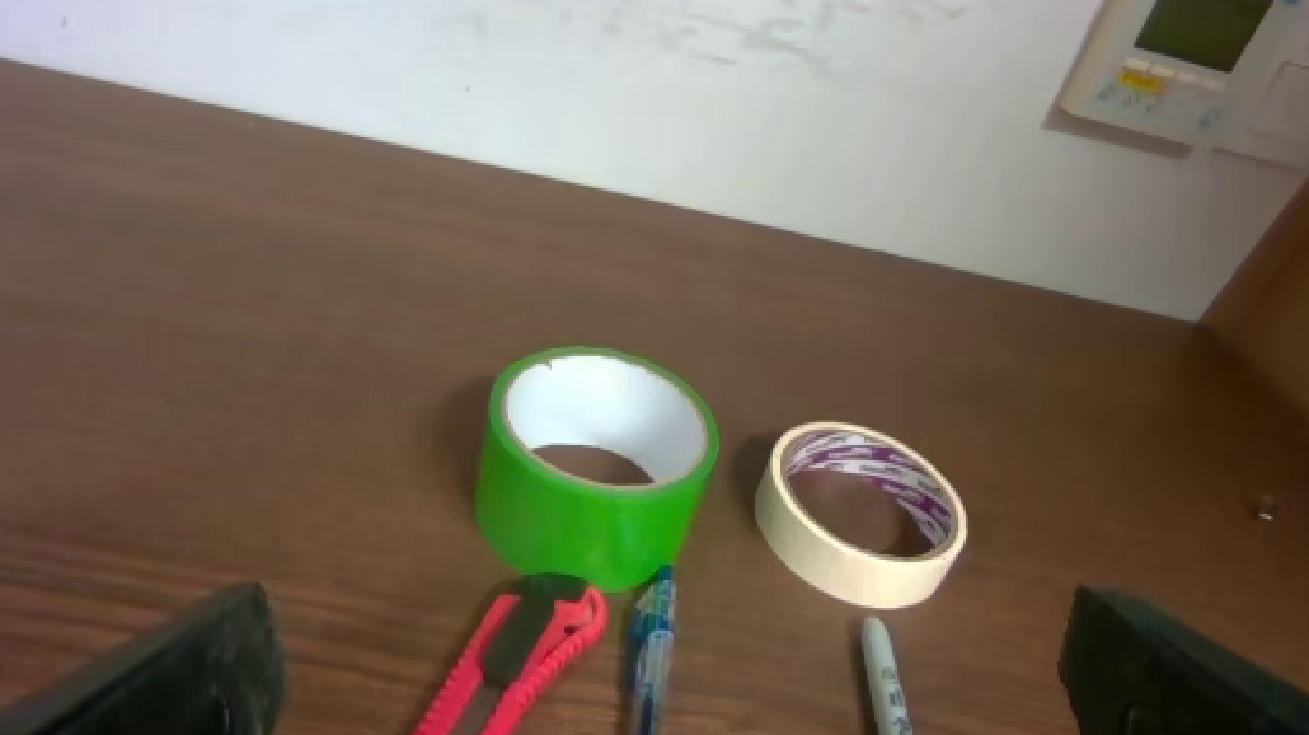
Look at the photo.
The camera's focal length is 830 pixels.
Can you estimate how wide the white tape actually is, in centimeters? No need to be exact. -> 8 centimeters.
Please tell me the depth of the white tape as seen from the camera. Report lengths in centimeters. No need to be exact. -> 33 centimeters.
